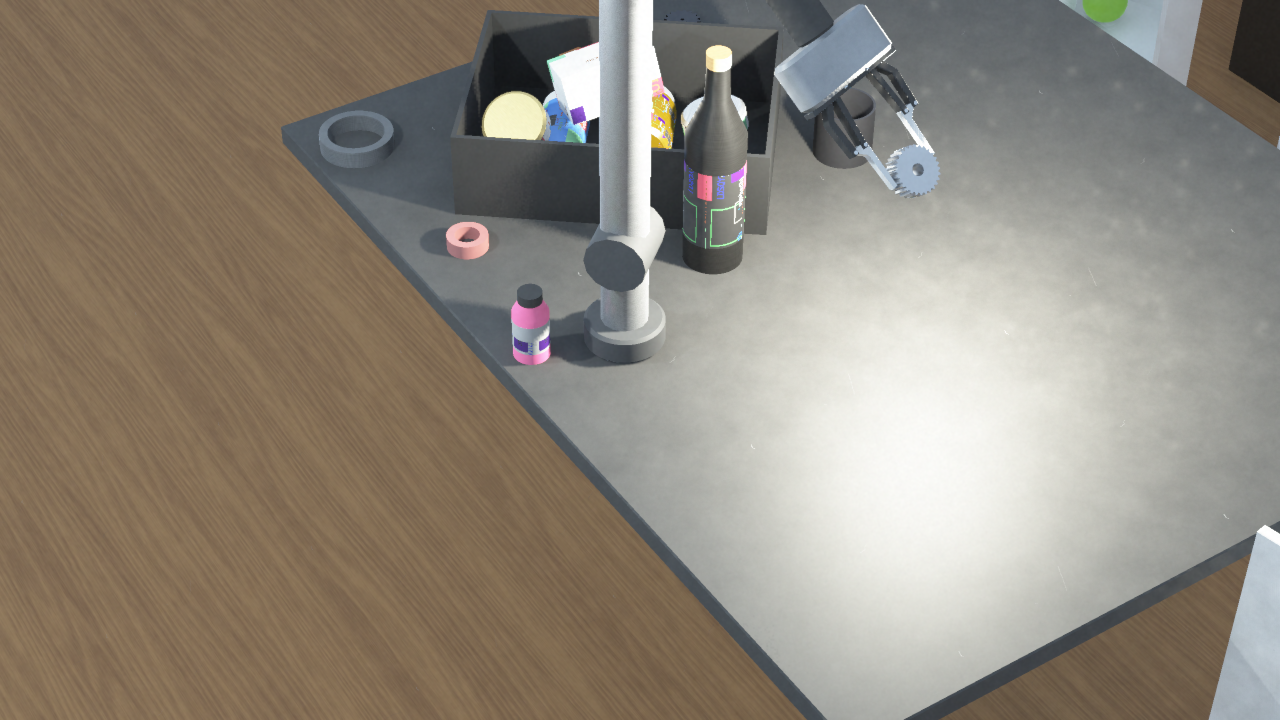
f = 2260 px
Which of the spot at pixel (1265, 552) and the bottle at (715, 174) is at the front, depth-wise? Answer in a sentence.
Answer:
The spot at pixel (1265, 552) is nearer the lens.
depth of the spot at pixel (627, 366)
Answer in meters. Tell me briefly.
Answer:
2.67 meters or so.
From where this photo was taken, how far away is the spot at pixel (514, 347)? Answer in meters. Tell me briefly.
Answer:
Estimated at 2.67 meters.
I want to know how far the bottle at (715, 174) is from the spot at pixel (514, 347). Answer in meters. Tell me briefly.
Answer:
Roughly 0.32 meters in a straight line.
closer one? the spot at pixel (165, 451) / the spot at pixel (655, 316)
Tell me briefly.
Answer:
Going with the spot at pixel (655, 316).
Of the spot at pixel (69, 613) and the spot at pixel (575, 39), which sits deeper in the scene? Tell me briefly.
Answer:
the spot at pixel (69, 613)
